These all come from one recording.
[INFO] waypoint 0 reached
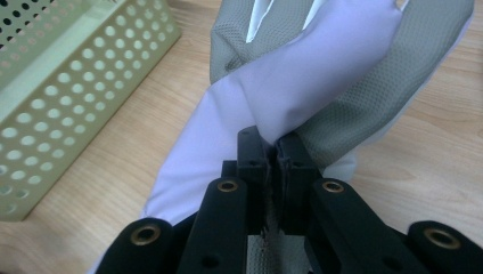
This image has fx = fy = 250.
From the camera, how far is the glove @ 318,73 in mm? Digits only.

82

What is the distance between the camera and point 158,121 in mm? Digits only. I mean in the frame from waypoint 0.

258

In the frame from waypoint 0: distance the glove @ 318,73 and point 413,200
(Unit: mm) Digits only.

153

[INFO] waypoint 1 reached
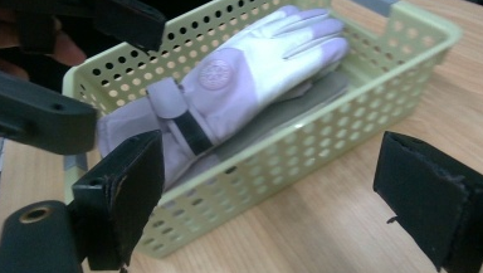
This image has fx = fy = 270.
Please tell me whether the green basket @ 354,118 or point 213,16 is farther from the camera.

point 213,16

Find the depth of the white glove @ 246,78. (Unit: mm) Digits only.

230

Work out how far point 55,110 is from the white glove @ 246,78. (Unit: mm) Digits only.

161

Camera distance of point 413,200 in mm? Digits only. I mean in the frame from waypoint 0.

178

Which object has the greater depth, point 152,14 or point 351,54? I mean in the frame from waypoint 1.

point 351,54

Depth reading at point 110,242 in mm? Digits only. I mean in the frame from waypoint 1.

65

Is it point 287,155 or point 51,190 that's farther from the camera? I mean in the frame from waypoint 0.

point 51,190

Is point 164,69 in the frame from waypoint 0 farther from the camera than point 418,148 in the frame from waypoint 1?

yes

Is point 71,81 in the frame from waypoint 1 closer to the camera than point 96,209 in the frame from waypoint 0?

no

